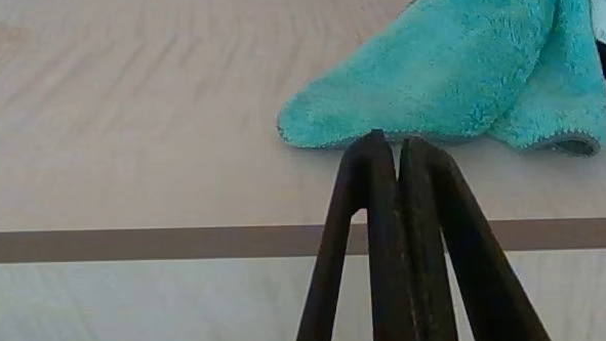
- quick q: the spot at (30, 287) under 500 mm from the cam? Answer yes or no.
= yes
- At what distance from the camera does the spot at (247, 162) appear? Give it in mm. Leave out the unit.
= 350
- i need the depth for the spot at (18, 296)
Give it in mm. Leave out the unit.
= 324
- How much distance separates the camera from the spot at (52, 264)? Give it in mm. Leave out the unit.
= 315
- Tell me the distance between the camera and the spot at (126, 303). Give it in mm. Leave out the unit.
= 328
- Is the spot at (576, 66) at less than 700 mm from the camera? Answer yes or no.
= yes
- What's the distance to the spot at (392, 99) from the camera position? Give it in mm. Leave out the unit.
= 339
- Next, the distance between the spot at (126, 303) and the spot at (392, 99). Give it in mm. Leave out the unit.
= 167
